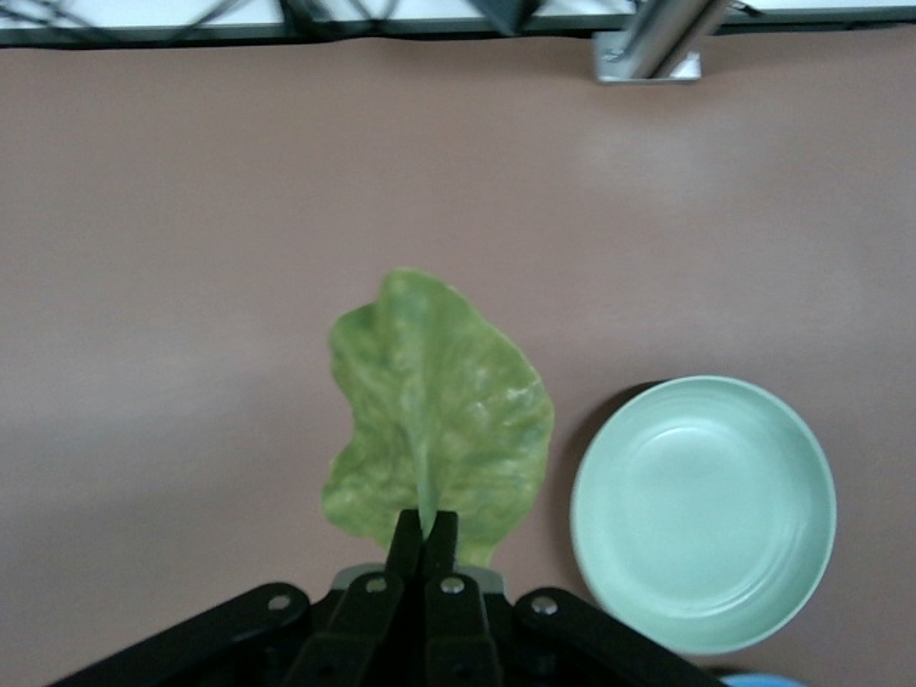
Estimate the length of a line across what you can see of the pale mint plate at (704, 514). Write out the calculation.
Physical size ~ 19.5 cm
Opposite edges: (590, 445), (819, 578)
Size in pixels = sqrt((819 - 590)**2 + (578 - 445)**2) = 265 px
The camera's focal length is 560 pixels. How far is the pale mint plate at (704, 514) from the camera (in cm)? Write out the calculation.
Distance from the camera = focal length * physical size / size in pixels = 560 * 19.5 / 265 = 41.2 cm
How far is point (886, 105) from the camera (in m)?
0.45
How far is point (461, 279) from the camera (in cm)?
41.4
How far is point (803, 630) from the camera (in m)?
0.42
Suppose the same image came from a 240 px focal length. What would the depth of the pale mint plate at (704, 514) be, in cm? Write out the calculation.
Distance from the camera = focal length * physical size / size in pixels = 240 * 19.5 / 265 = 17.7 cm
